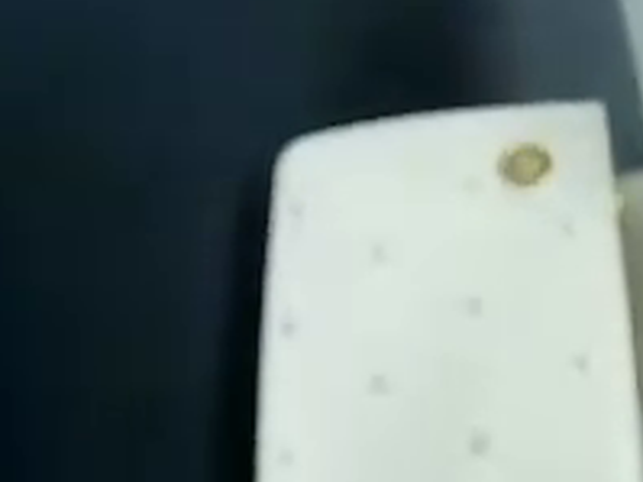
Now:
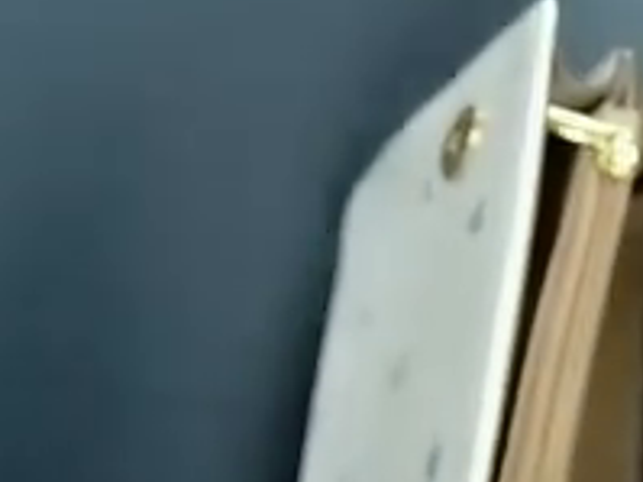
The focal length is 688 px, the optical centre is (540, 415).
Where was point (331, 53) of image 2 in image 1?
[304, 130]
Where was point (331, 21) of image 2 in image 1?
[300, 103]
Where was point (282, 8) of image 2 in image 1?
[261, 94]
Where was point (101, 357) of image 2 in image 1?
[169, 384]
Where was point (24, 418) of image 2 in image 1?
[113, 437]
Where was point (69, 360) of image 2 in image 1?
[144, 388]
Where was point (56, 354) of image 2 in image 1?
[133, 384]
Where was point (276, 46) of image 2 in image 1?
[262, 128]
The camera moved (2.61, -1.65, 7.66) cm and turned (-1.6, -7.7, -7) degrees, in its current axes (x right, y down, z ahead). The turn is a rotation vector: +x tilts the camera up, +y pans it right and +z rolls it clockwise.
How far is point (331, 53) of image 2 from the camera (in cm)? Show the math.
In image 1: (304, 130)
Lens distortion: too large to triangulate
Depth by eye ~ 23.6 cm
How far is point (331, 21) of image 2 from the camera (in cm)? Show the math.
In image 1: (300, 103)
Lens distortion: too large to triangulate
Depth by eye ~ 23.7 cm
